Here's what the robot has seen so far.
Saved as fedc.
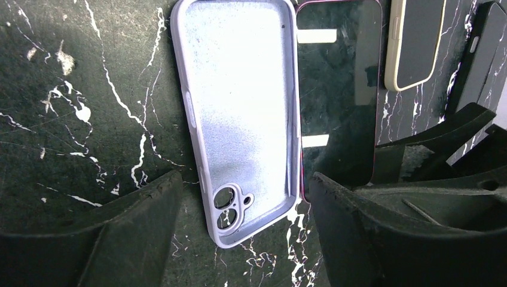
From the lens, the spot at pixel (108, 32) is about 0.112 m away.
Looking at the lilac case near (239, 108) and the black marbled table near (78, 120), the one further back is the lilac case.
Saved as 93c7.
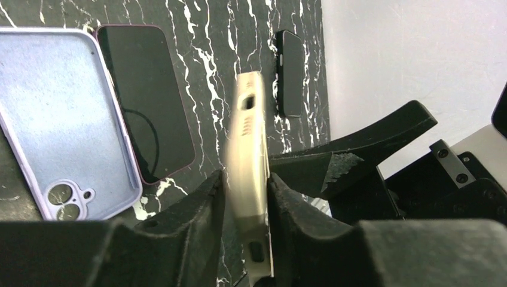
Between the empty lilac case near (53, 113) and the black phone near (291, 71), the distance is 0.366 m.
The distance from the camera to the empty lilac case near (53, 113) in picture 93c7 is 0.190 m.
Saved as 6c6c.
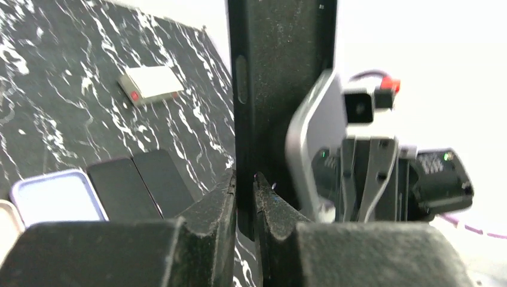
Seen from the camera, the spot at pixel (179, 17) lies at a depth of 0.718 m.
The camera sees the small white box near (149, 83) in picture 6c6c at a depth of 0.456 m.
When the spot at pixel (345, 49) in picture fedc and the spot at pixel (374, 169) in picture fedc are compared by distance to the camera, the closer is the spot at pixel (345, 49) in picture fedc.
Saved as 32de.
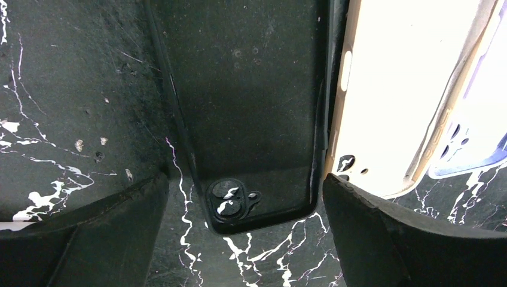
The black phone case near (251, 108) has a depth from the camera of 0.136 m.
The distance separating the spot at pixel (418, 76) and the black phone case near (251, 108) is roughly 0.095 m.
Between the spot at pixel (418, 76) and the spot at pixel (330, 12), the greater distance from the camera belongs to the spot at pixel (418, 76).
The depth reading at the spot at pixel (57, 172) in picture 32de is 0.133 m.
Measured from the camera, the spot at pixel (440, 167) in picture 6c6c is 0.269 m away.
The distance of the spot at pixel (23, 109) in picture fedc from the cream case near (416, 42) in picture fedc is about 0.291 m.
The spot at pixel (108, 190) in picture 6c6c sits 0.340 m from the camera.
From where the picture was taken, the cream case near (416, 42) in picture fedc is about 0.236 m away.
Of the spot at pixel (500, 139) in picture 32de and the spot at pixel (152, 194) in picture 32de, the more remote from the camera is the spot at pixel (500, 139) in picture 32de.
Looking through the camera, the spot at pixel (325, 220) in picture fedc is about 0.119 m away.
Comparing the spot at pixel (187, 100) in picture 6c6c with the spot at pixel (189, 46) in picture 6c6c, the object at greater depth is the spot at pixel (189, 46) in picture 6c6c.
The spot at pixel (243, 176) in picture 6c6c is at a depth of 0.125 m.
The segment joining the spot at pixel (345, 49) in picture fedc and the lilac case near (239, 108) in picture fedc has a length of 0.099 m.
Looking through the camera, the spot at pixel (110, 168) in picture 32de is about 0.139 m away.
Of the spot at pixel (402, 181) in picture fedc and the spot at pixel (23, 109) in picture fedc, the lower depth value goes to the spot at pixel (23, 109) in picture fedc.
